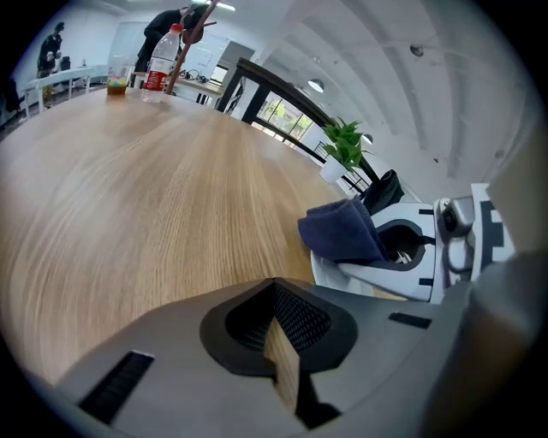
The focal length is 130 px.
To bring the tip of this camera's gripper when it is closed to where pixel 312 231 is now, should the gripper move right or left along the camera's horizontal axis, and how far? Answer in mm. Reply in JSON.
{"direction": "right", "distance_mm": 38}

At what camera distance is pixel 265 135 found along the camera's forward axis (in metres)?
0.491

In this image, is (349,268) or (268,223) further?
(268,223)

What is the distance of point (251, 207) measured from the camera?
161 mm

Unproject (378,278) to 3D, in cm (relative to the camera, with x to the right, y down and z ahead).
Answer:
(9.9, 5.8, 9.4)

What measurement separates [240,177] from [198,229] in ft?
0.368

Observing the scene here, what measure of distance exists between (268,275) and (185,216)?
0.093 metres

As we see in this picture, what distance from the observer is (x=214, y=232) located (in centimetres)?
11.2

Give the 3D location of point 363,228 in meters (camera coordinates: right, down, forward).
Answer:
(0.085, 0.011, 0.106)

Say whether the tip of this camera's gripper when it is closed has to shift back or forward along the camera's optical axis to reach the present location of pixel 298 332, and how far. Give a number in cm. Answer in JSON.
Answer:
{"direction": "back", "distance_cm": 4.2}

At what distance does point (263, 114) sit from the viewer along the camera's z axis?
418.2 centimetres

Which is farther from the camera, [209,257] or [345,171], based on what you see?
[345,171]

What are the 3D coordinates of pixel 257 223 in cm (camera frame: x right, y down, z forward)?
(-1.8, 0.8, 14.8)

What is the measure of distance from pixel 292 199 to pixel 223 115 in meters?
0.431

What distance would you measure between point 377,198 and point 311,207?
1132 millimetres

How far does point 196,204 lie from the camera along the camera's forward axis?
11.8 cm

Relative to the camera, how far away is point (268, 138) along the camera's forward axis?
0.475m

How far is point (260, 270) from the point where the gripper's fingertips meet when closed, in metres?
0.020

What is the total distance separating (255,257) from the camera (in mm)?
120

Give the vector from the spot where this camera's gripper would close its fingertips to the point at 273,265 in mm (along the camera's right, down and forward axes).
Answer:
(-7, -5, 14)

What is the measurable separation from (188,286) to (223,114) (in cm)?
57.6

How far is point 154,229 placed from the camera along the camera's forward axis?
0.081 meters

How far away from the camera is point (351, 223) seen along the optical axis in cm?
11.1

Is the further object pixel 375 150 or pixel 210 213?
pixel 375 150

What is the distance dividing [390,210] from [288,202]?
0.150 m

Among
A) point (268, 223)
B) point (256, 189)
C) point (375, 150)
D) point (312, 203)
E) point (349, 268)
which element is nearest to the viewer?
point (349, 268)

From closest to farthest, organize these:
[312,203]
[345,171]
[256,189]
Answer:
[256,189], [312,203], [345,171]
